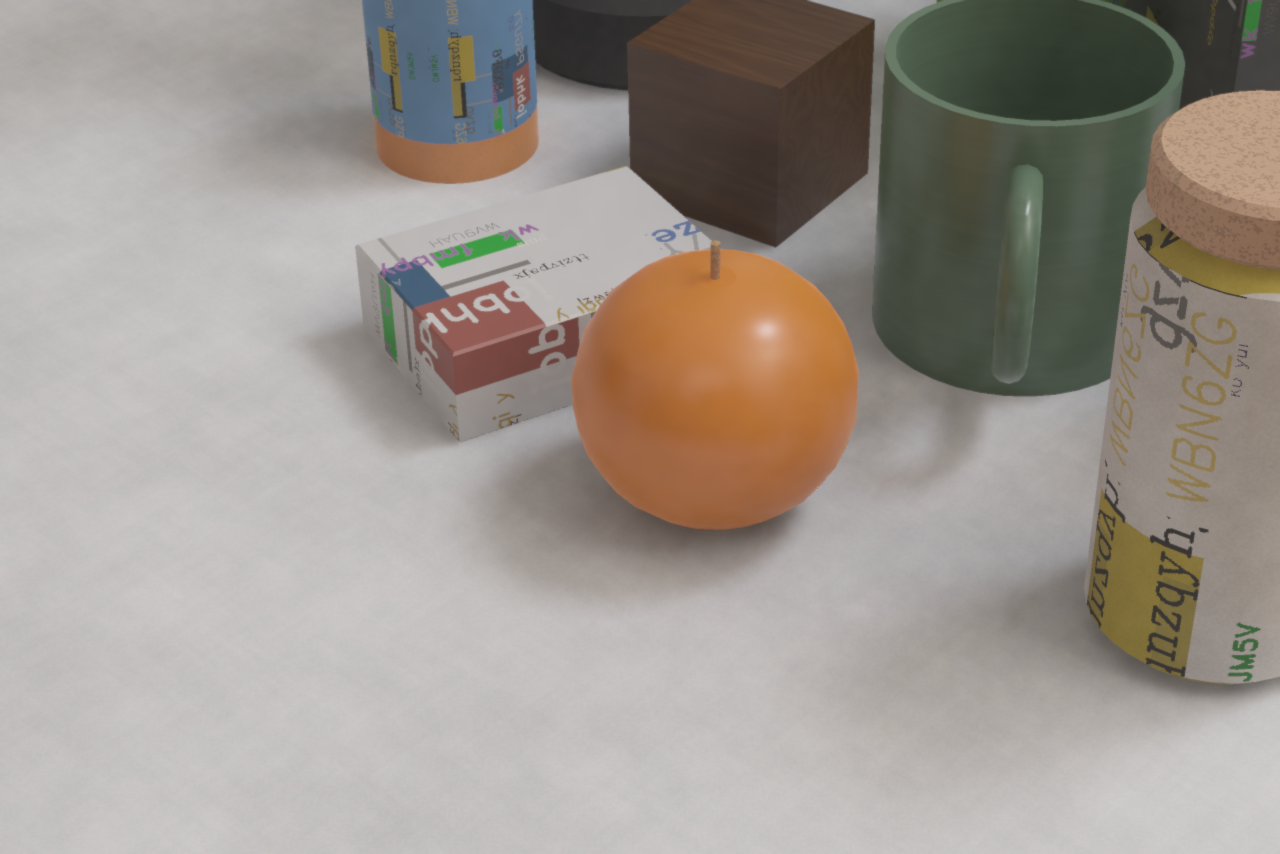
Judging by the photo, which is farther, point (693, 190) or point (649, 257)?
point (693, 190)

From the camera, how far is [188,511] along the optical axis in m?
0.618

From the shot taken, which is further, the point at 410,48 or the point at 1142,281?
the point at 410,48

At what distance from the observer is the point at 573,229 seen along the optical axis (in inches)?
26.56

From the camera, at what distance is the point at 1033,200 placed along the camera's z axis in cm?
59.5

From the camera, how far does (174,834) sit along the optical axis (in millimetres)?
522

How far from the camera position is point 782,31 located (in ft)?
2.361

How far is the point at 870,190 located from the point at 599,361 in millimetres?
201

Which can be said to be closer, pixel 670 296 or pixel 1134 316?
pixel 1134 316

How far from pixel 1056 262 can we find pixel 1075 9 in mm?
86

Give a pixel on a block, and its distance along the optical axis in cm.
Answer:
(752, 111), 70.0 cm

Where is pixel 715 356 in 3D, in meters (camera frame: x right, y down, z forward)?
(0.019, -0.017, 0.564)

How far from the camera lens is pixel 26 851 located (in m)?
0.518

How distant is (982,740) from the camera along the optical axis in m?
0.542

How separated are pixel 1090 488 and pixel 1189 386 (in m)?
0.118

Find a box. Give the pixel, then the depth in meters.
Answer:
[511, 293], 0.647 meters

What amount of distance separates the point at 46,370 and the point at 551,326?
156mm

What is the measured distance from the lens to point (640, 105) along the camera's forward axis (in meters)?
0.726

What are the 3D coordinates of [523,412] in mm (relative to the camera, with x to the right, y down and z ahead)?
(-33, -4, 646)
